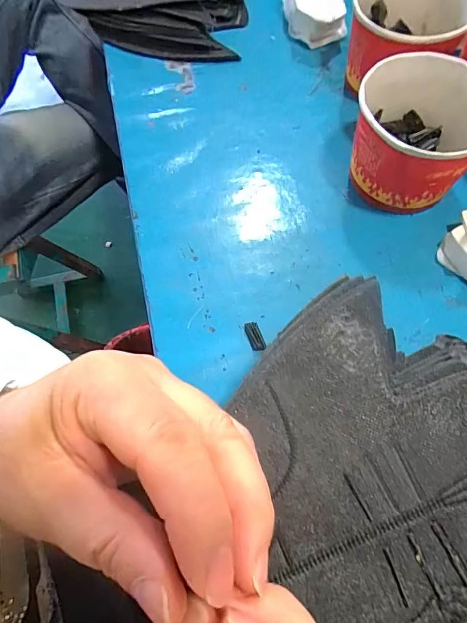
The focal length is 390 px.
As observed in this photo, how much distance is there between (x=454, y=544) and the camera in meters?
0.164

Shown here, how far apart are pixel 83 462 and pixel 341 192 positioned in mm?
346

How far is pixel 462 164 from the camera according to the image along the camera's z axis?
323mm

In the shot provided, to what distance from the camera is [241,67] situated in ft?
1.522

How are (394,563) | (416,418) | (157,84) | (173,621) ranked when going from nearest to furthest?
(173,621)
(394,563)
(416,418)
(157,84)

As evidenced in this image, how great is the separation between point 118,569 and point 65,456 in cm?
3.8

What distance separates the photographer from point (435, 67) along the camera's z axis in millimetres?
351

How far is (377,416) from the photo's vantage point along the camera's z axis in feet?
0.613

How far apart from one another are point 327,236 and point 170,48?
0.953ft

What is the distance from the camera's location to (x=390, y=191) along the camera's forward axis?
356 mm

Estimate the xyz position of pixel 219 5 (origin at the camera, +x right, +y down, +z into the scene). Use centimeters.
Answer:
(-1.6, -36.2, 48.5)

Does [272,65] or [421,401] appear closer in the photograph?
[421,401]

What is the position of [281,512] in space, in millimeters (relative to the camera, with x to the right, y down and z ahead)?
(22, 92, 175)

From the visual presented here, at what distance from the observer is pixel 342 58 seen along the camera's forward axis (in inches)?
18.94

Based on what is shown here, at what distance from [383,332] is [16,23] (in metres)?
0.797

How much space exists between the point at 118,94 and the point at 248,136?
5.87 inches

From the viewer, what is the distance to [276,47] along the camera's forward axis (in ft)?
1.578

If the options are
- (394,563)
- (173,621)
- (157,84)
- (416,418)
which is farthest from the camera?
(157,84)

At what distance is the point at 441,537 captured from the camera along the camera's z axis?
16.5 cm

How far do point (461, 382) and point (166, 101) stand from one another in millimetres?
405

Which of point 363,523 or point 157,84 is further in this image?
point 157,84

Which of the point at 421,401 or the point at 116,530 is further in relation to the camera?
the point at 421,401

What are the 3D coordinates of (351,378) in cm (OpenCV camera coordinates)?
(6.0, 3.4, 19.5)
